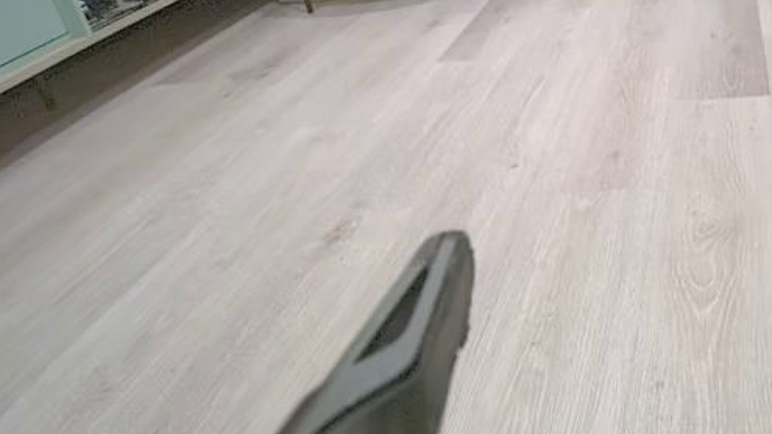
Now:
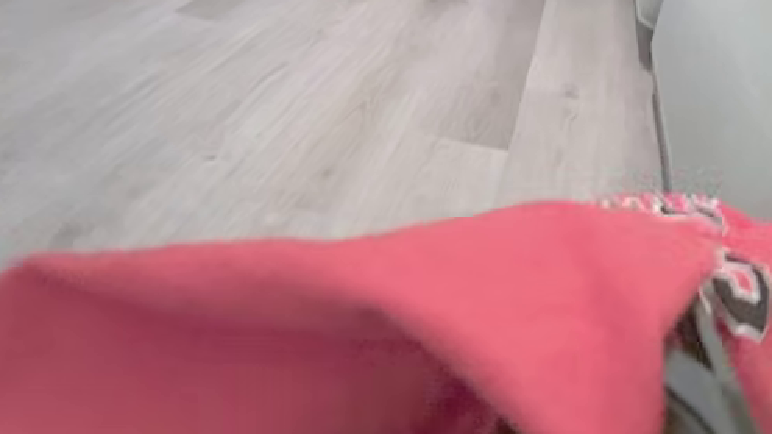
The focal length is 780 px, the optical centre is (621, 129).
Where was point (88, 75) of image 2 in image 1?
[392, 127]
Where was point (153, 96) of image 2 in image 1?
[448, 129]
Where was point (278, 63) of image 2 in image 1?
[537, 76]
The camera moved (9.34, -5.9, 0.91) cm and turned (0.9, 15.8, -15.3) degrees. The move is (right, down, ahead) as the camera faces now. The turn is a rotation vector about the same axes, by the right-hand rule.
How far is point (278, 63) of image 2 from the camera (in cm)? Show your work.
Same point in image 1: (537, 76)
Lens distortion: small
With the camera's turn undone = (537, 76) rotated by (-0.9, -15.8, 15.3) degrees = (327, 33)
Disparity in x = 327 − 278 = 49 px
Pixels from centre = 327 − 621 = -294 px
Depth = (focal length × move right − pixels from centre × move ahead) / disparity = (780 × 9.34 − (-294) × 0.91) / 49 = (7285.2 − (-267.54)) / 49 = 7552.74 / 49 = 154.1 cm
